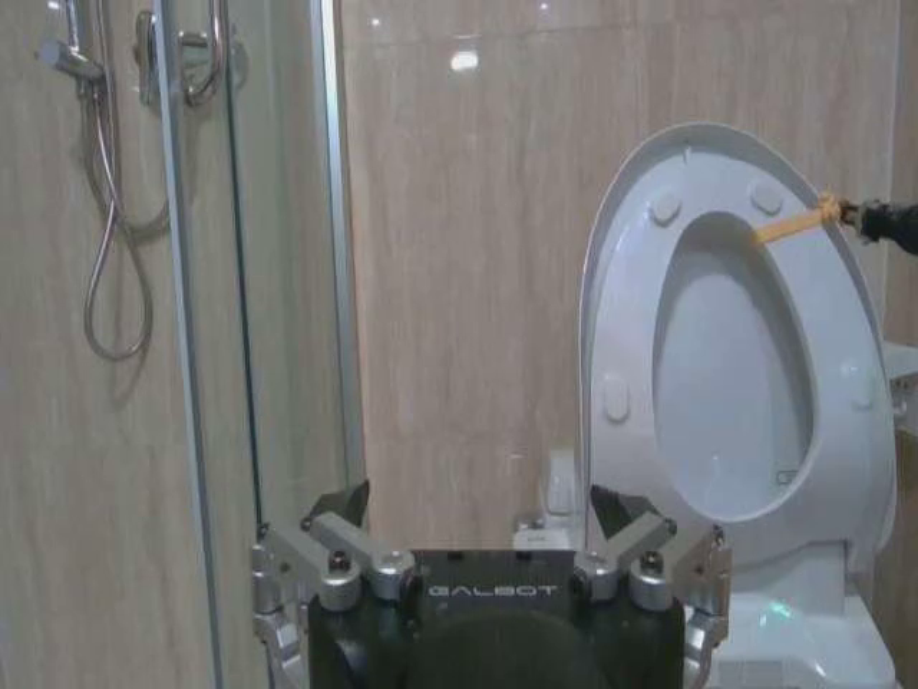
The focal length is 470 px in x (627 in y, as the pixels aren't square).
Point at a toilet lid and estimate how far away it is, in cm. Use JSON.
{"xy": [735, 394], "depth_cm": 65.6}
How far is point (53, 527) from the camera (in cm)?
101.6
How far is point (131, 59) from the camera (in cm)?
93.7
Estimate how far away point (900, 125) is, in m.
0.880
